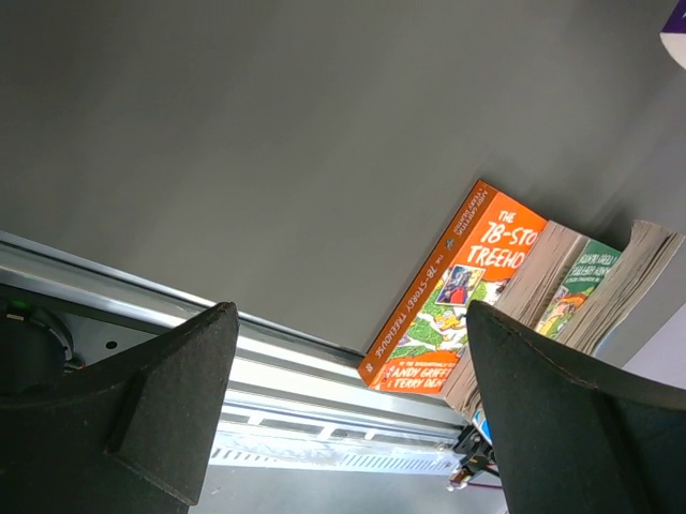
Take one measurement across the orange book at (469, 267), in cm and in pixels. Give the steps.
Real span ~ 19.7 cm
Opposite edges: (390, 391), (513, 200)
Apparent span = sqrt((513 - 390)**2 + (391 - 200)**2) = 227 px
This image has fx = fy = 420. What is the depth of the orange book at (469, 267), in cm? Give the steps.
Distance = focal length * real span / apparent span = 420 * 19.7 / 227 = 36.4 cm
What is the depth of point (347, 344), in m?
0.36
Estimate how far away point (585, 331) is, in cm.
41.6
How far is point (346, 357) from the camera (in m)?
0.37
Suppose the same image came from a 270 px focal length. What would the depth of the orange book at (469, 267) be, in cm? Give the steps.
Distance = focal length * real span / apparent span = 270 * 19.7 / 227 = 23.4 cm
